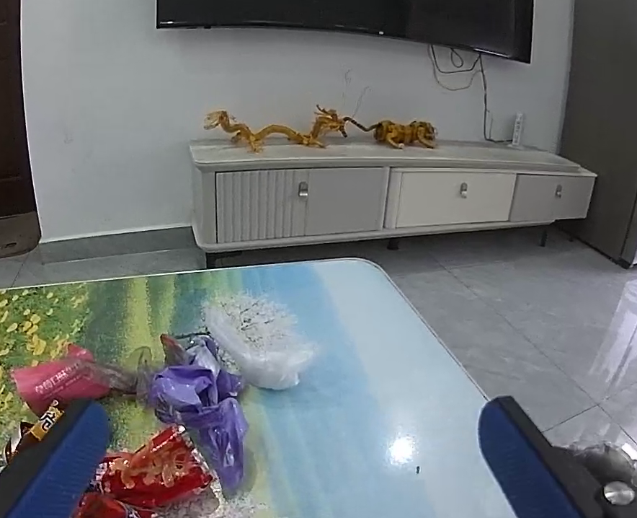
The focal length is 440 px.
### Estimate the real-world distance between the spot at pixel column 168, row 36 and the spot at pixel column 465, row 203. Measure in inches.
approx 48.7 inches

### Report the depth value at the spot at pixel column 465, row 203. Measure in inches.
I'd say 64.5 inches.

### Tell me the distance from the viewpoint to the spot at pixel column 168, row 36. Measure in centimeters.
Estimated at 128.5 centimeters.

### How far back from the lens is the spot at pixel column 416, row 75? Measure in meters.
1.644 meters from the camera.

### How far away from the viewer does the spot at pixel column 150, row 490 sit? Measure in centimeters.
Somewhere near 22.3 centimeters.

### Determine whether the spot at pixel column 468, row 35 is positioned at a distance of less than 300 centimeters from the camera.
yes

